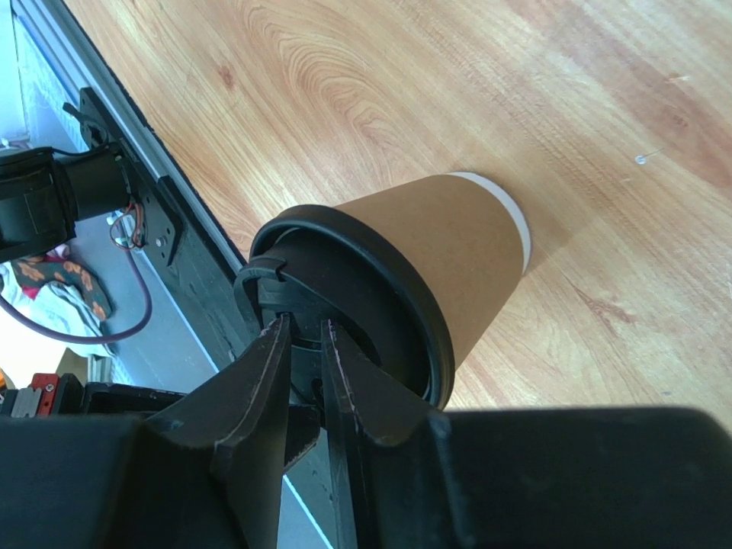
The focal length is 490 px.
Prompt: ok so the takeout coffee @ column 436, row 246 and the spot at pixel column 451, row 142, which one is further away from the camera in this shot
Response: the spot at pixel column 451, row 142

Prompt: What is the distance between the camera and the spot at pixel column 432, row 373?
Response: about 0.156 m

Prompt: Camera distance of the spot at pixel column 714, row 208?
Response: about 0.170 m

